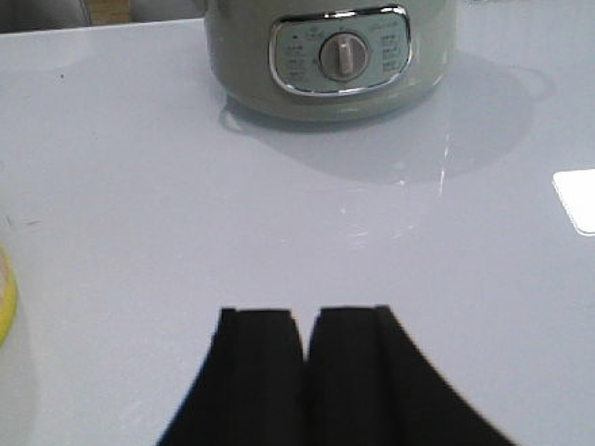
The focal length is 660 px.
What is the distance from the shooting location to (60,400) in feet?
1.358

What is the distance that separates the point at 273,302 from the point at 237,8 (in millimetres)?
254

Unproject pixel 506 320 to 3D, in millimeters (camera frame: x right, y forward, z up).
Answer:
(131, 425, -61)

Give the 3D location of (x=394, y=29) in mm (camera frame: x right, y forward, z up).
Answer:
(80, 539, 160)

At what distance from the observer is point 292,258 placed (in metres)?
0.484

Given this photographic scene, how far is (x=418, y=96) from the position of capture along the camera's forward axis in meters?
0.611

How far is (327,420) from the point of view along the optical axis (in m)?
0.090

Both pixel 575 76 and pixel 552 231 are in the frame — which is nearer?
pixel 552 231

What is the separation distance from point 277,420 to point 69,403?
36.1cm

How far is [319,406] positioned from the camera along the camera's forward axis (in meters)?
0.093

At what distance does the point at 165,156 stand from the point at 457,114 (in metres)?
0.275

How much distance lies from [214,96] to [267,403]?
617 mm

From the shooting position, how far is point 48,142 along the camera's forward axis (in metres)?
0.639

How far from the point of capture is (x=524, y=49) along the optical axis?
0.705m

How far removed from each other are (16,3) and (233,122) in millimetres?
475

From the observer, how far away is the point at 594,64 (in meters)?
0.672

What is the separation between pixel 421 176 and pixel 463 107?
12.1cm

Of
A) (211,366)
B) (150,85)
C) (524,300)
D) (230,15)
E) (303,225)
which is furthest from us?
(150,85)

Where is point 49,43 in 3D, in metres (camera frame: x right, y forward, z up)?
(-0.305, 0.810, 0.220)

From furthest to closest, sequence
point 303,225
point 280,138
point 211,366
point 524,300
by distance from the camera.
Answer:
point 280,138, point 303,225, point 524,300, point 211,366

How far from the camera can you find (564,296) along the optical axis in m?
0.438

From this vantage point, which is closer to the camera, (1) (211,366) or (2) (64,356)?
(1) (211,366)

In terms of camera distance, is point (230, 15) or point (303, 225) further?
point (230, 15)
